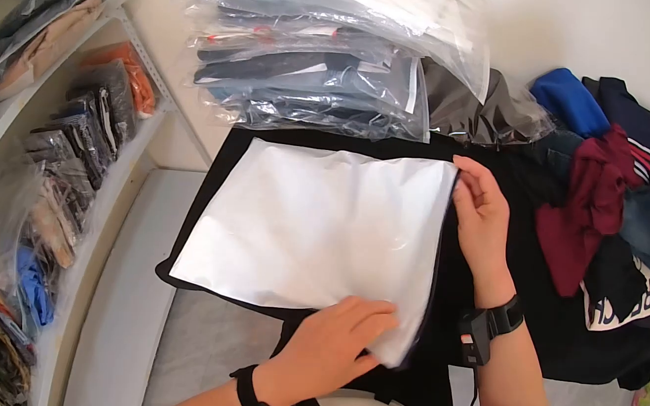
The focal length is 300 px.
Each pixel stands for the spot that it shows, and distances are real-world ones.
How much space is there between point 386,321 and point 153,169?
142.9 cm

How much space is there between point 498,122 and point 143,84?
969mm

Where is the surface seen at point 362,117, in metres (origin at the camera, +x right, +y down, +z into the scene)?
(0.067, -0.151, 0.519)

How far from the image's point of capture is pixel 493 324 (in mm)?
287

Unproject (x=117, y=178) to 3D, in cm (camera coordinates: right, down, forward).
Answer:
(-60.3, -8.4, 73.9)

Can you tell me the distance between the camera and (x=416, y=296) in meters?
0.315

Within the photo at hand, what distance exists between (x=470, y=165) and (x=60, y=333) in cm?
90.5

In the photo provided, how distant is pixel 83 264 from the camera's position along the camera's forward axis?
1.954ft

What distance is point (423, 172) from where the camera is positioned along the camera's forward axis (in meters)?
0.364

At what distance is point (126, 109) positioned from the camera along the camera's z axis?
74.8 centimetres

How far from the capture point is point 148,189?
1.275 meters

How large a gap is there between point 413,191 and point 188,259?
327mm

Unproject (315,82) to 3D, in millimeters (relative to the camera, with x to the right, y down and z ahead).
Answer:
(-10, -183, 434)

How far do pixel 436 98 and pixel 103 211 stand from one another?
0.877 m

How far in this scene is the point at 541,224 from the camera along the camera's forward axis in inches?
16.85

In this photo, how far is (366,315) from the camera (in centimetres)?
28.7

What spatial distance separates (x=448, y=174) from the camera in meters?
0.347

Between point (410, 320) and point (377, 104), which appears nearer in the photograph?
point (410, 320)

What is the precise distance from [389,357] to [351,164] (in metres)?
0.254
